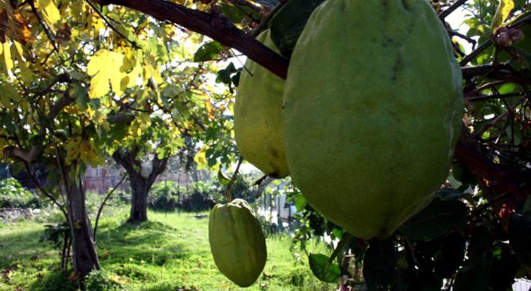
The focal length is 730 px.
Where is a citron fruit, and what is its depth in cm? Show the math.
Position in the image: (260, 117)
Opposite edges: (258, 36), (264, 173)
Size in the image = √((264 − 258)² + (173 − 36)²) = 137 px
Actual size ≈ 17.8 cm
Depth = focal length × actual size / size in the image = 730 × 17.8 / 137 = 94.8 cm
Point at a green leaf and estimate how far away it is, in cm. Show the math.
Position in the image: (435, 220)
Opposite edges: (402, 233), (466, 205)
Size in the image = √((466 − 402)² + (233 − 205)²) = 70 px
Actual size ≈ 9.6 cm
Depth = focal length × actual size / size in the image = 730 × 9.6 / 70 = 100.1 cm
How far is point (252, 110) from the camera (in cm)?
95.4
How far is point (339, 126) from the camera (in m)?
0.895
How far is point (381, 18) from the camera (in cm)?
90.6
